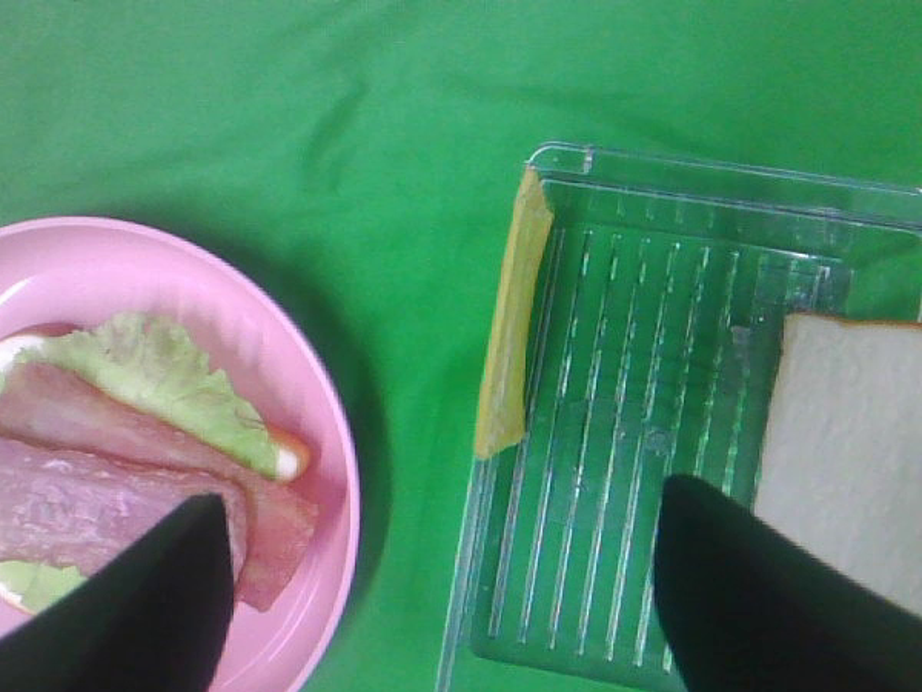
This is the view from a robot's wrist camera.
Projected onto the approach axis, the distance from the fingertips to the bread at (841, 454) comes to 10.5 centimetres.
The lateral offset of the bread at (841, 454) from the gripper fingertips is 12.8 centimetres to the right.
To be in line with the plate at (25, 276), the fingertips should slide 15.5 centimetres to the left.
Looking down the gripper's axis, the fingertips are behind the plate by 19.5 centimetres.
